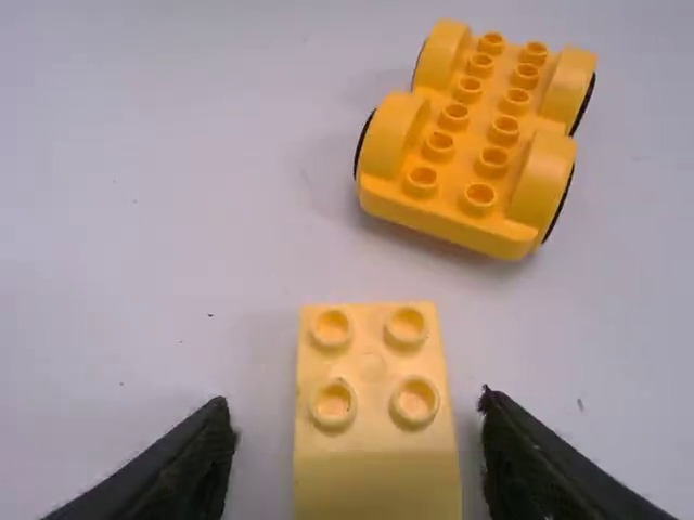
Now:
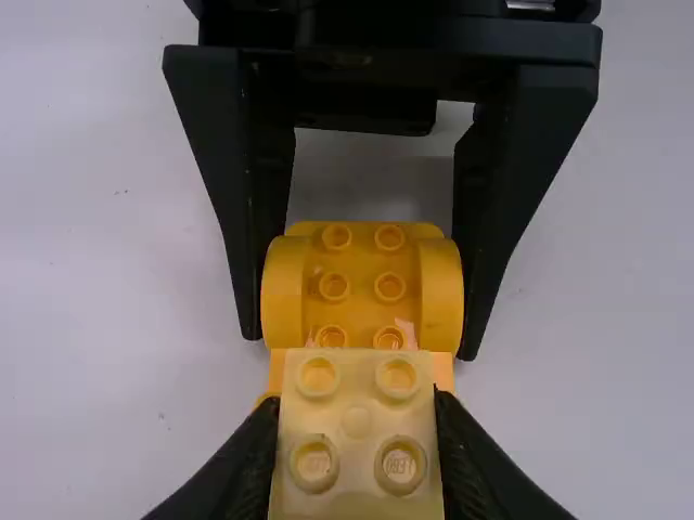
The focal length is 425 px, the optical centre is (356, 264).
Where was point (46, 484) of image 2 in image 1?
[194, 199]
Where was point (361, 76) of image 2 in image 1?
out of view
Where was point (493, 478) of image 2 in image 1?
on the gripper
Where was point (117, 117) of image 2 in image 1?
out of view
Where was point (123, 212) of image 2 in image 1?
[292, 52]
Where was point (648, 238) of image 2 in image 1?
out of view
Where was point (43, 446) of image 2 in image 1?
[197, 176]
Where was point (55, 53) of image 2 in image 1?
out of view
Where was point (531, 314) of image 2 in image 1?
[650, 178]
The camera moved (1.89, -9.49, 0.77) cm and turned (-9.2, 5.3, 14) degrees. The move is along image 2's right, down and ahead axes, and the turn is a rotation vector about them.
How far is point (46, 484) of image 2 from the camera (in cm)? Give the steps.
In image 1: (194, 199)
Lens distortion: small
Corrected for the turn = (194, 199) rotated by (9.2, -5.3, -14) degrees = (121, 173)
Disparity in y = 173 - 484 = -311 px
Pixels from centre = 173 - 264 = -91 px
Depth = (focal length * move down - pixels from centre * move ahead) / disparity = (425 * (-9.49) - (-91) * 0.77) / (-311) = (-4033.25 - (-70.07)) / (-311) = -3963.18 / (-311) = 12.7 cm
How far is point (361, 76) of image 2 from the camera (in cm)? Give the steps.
In image 1: out of view, so can't triangulate
Estimated depth ~ 10.9 cm
